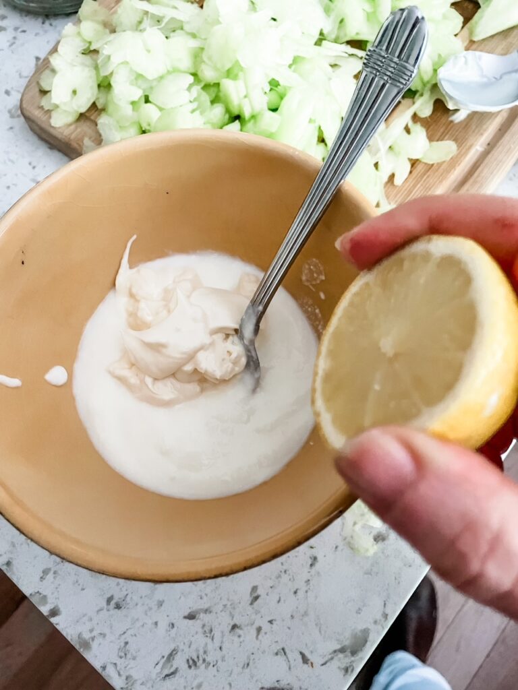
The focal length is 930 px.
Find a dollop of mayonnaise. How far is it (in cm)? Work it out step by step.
Position in the image: (177, 332)
Opposite edges: (135, 235), (179, 402)
Apparent span = sqrt((179 - 135)**2 + (402 - 235)**2) = 173 px
True span ~ 6.0 cm
Depth = focal length * true span / apparent span = 930 * 6.0 / 173 = 32.3 cm
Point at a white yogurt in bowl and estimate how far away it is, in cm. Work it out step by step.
Position in the image: (193, 379)
Opposite edges: (122, 263), (261, 482)
Apparent span = sqrt((261 - 122)**2 + (482 - 263)**2) = 259 px
True span ~ 9.0 cm
Depth = focal length * true span / apparent span = 930 * 9.0 / 259 = 32.3 cm
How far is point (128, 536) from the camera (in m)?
0.280
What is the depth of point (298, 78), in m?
0.360
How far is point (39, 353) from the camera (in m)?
0.310
